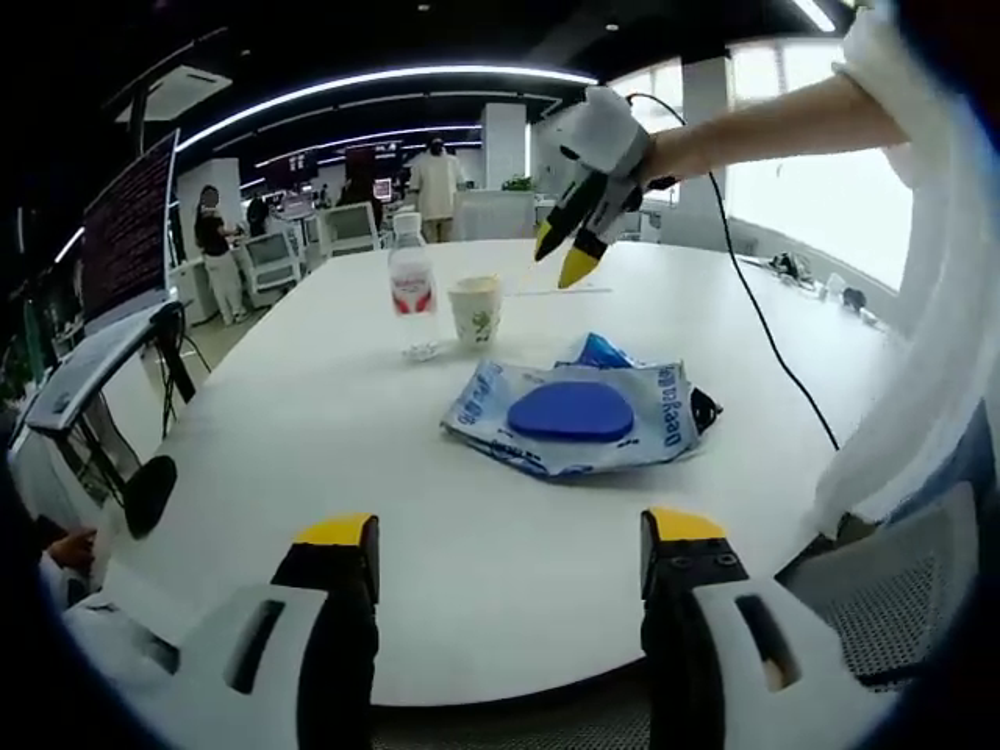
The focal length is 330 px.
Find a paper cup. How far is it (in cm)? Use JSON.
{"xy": [477, 310], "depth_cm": 38.7}
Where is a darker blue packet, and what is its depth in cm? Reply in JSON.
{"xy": [603, 355], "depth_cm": 35.1}
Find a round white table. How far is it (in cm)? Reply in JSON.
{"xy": [469, 517], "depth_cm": 21.8}
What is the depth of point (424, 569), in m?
0.181
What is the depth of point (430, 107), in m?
4.344
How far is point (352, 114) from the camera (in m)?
3.884
